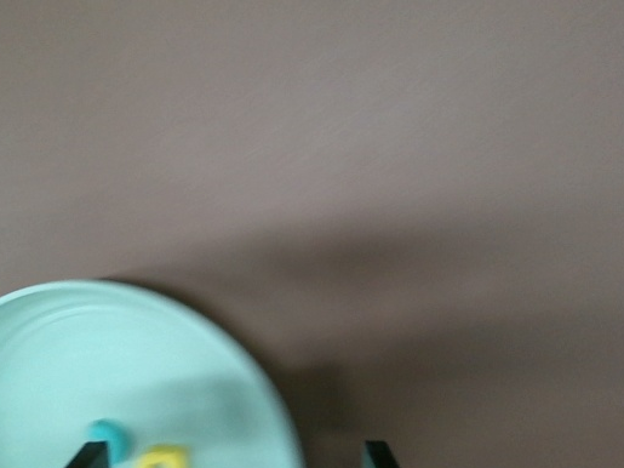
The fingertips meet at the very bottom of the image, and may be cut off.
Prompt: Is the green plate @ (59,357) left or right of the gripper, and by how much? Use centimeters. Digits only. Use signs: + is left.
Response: 9.4

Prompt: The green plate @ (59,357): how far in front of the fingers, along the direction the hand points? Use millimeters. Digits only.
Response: 72

